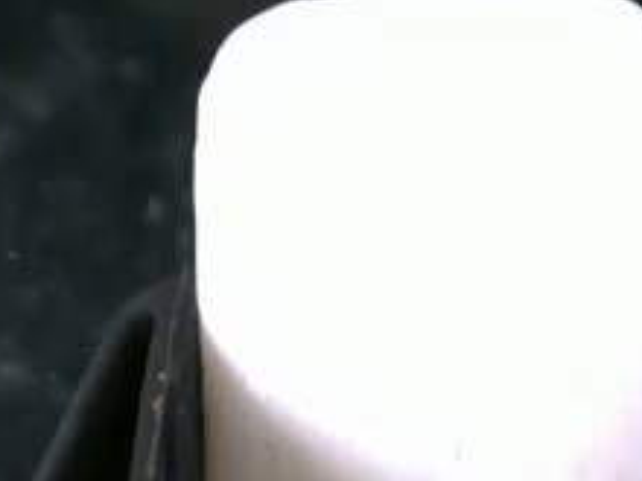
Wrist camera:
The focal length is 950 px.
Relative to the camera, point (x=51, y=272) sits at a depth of 18.0 cm.
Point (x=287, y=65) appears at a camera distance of 12.6 cm.
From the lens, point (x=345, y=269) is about 11.5 cm away.
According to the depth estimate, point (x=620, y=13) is 12.4 cm from the camera.
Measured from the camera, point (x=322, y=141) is 12.1 cm away.
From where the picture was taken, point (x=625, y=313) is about 11.0 cm away.
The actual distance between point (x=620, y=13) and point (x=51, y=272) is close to 11.2 cm.
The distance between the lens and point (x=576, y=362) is 10.9 cm.
